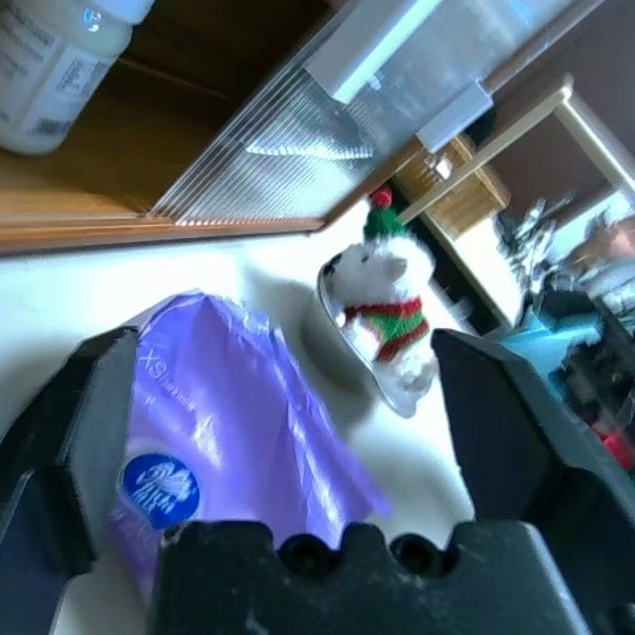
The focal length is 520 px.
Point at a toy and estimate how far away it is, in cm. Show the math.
Location: (377, 278)
Edge pixels: (363, 229), (421, 387)
Size in the image = √((421 − 363)² + (387 − 229)²) = 168 px
Physical size ≈ 12.8 cm
Depth = focal length × physical size / size in the image = 520 × 12.8 / 168 = 39.6 cm
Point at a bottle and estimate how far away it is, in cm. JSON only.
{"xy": [31, 60], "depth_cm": 21.6}
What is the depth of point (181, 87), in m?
0.42
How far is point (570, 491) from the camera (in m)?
0.07
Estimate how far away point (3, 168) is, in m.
0.23
